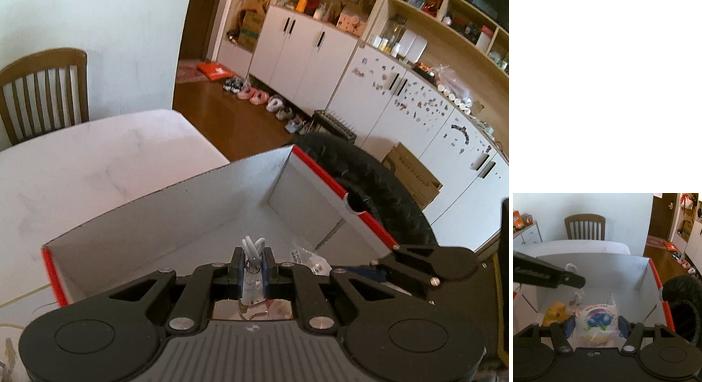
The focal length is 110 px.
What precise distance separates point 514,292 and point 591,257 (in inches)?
7.19

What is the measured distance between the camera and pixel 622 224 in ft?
3.226

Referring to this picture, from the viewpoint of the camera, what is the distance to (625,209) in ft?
2.805

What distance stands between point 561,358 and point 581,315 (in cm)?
8.3

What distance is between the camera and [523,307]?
0.580ft

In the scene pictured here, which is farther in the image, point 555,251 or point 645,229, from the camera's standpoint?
point 645,229

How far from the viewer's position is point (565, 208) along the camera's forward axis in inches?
33.32

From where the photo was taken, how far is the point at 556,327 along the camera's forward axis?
0.078 m

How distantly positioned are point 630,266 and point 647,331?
18.4 cm

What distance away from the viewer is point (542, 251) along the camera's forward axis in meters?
0.445

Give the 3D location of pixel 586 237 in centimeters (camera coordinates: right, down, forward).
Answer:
(-22.5, -55.8, 110.3)

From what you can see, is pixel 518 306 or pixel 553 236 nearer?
pixel 518 306

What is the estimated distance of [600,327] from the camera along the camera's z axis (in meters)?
0.120

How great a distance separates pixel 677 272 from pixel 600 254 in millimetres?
1858

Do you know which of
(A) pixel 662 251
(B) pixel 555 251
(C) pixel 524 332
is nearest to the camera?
(C) pixel 524 332

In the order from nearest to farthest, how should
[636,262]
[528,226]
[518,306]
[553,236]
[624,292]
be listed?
[518,306] < [636,262] < [624,292] < [528,226] < [553,236]

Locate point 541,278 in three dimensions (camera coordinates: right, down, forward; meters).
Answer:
(-0.053, -0.008, 0.076)

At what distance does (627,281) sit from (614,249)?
0.727 feet

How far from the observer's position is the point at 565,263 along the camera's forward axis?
24.4 centimetres

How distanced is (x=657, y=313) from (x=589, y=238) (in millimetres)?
1132

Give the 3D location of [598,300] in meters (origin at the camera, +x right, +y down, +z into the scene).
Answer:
(-0.022, 0.033, 0.273)

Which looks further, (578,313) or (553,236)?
(553,236)

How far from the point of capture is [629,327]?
3.71 inches
